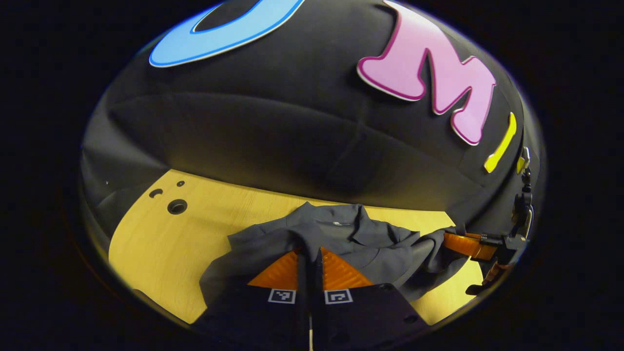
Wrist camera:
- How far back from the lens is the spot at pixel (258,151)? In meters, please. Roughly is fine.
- Close to 0.27 m.
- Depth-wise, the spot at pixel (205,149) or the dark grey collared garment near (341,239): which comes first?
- I'd say the spot at pixel (205,149).
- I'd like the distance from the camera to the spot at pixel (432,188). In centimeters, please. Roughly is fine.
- Its depth is about 35 cm.
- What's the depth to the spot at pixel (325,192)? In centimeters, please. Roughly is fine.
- Roughly 36 cm.
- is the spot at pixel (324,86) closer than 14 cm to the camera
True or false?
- false
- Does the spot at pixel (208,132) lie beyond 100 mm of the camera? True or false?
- true
